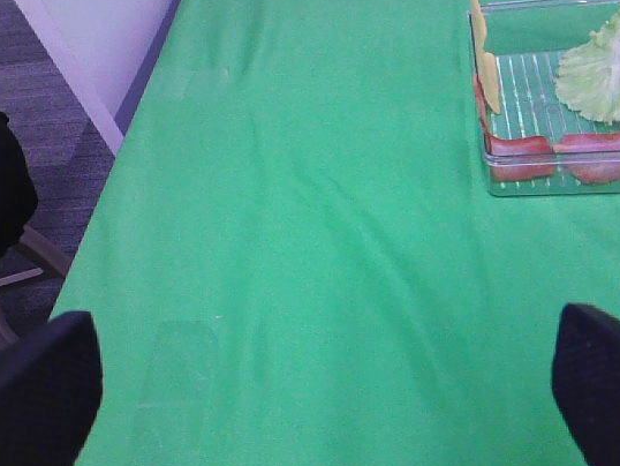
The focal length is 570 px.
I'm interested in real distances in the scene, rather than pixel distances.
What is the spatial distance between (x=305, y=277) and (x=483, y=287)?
0.126 metres

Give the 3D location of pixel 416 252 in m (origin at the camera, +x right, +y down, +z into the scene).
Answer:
(0.078, 0.014, 0.418)

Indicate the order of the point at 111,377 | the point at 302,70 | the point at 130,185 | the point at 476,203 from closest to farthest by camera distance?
the point at 111,377 → the point at 476,203 → the point at 130,185 → the point at 302,70

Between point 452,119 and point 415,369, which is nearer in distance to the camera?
point 415,369

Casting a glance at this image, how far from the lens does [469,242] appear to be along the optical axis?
1.361 ft

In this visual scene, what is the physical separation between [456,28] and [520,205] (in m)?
0.233

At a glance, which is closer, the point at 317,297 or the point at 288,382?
the point at 288,382

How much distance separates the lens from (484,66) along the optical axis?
437 mm

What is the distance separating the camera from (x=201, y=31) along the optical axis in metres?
0.634

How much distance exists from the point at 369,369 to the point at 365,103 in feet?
0.841

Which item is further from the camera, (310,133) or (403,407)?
(310,133)

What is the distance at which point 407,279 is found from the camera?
1.331 ft

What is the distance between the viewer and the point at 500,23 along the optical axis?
522 millimetres

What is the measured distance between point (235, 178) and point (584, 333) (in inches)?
16.00

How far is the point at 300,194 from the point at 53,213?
41.69 inches

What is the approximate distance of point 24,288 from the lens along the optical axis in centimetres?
112.8

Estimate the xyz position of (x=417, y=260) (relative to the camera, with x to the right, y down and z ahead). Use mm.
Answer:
(78, 20, 414)

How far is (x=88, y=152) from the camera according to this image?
145.7cm

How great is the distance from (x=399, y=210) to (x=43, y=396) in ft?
1.190

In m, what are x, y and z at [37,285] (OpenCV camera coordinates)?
(-0.518, 0.098, 1.115)

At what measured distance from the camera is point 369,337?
0.386m

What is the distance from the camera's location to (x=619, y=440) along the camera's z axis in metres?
0.100

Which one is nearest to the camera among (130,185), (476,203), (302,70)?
(476,203)
